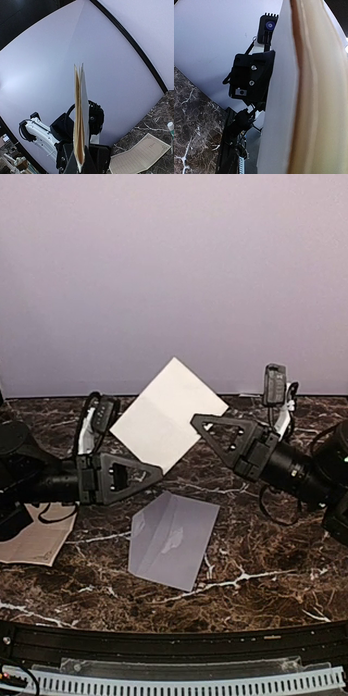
Between the small white-and-green tube at column 173, row 130 and the surface at column 71, row 35, the one that comes first in depth is the small white-and-green tube at column 173, row 130.
The estimated distance from the small white-and-green tube at column 173, row 130 to the surface at column 71, row 35 is twenty-nine inches.
By my estimate, the surface at column 143, row 70 is thirty-one inches from the camera.
Along the camera's viewing axis, the surface at column 60, row 10 is twenty-nine inches out.
